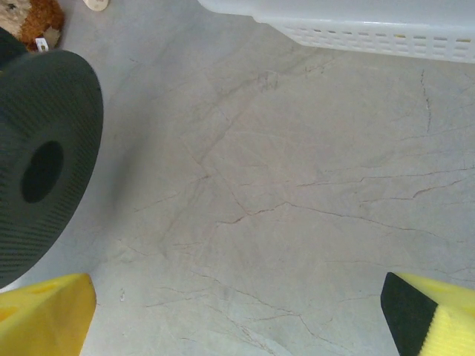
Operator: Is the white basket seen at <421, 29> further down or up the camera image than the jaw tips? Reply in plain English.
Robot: In the camera image, the white basket seen at <421, 29> appears further up.
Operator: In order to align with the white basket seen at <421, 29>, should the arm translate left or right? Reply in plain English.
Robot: To reach the white basket seen at <421, 29>, the hand has to go right.
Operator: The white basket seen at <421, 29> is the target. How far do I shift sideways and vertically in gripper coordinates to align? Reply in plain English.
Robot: To line the gripper up with the white basket seen at <421, 29> in its own frame, it should move 0.075 m to the right and 0.075 m up.
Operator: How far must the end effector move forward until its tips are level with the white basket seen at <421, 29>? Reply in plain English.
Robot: Along where the gripper points, the separation between its tips and the white basket seen at <421, 29> is 0.066 m.
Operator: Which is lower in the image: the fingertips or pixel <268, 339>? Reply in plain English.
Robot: In the image, pixel <268, 339> appears lower than the fingertips.
